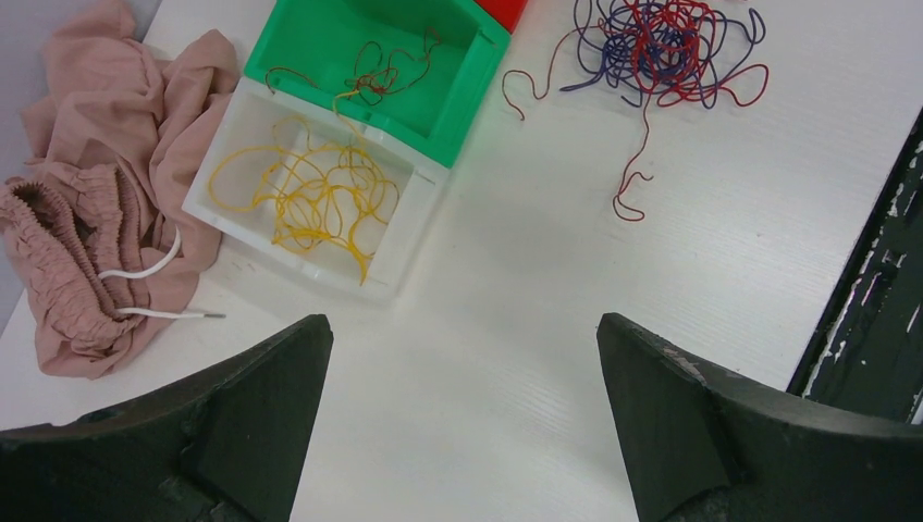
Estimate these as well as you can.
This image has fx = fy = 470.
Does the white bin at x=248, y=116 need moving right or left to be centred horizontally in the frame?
right
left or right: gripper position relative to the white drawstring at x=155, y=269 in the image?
right
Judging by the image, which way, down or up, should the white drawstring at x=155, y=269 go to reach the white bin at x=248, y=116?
up
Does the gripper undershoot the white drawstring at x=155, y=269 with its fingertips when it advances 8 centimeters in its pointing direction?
yes
